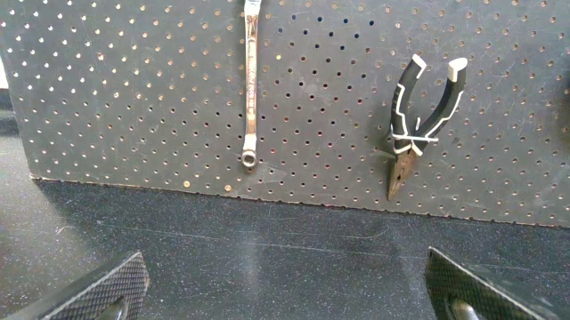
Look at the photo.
<question>relative position of the wrench at pixel (250, 84) wrt fingertips in gripper coords
Answer in m.</question>
<answer>Left: 0.045 m, then up: 0.009 m, then forward: 0.237 m</answer>
